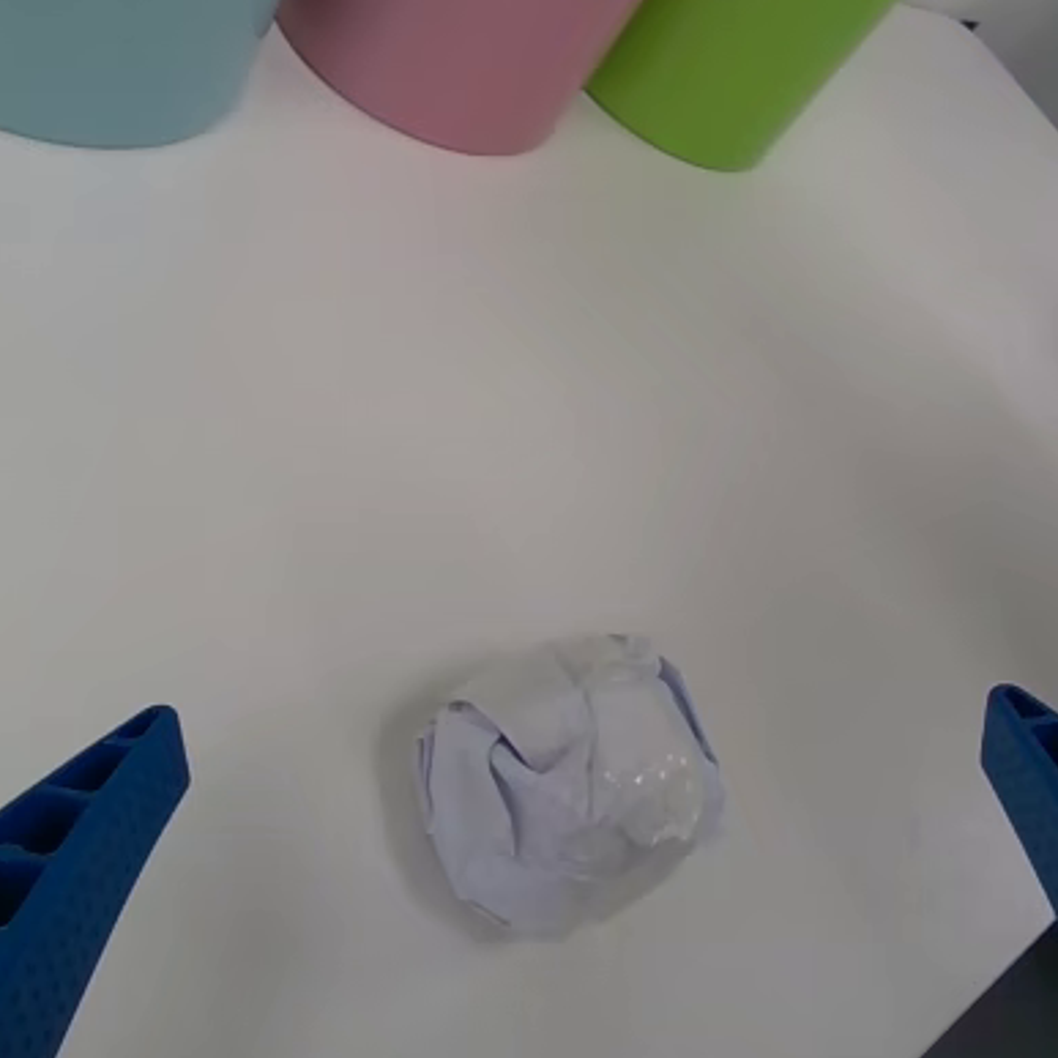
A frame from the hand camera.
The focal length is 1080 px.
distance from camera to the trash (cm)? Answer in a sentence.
The estimated depth of the trash from the camera is 25.4 cm.
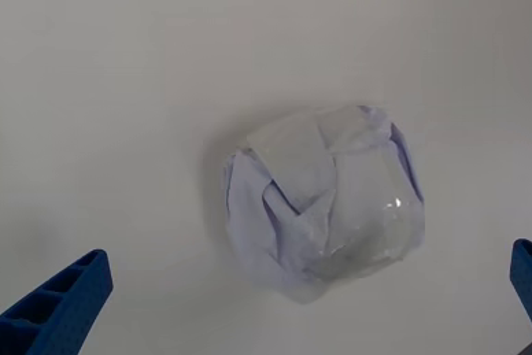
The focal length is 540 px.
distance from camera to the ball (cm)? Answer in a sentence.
The estimated depth of the ball from the camera is 18.5 cm.
